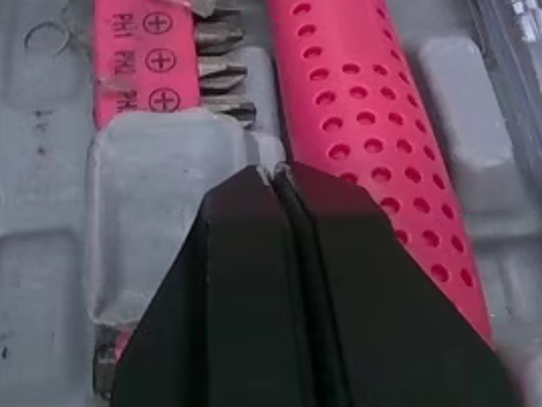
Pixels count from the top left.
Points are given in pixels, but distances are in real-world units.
Straight-line distance, the spot at (393,256) to the spot at (524,242): 4.8cm.
From the viewpoint of this photo, the spot at (373,27) is 12.1cm away.
In camera coordinates, the spot at (393,256) has a depth of 7.7cm.
The segment joining the spot at (57,119) and the spot at (250,125) has a length of 3.4cm.
Along the camera's viewing axis, the spot at (250,125) is 12.1cm out.
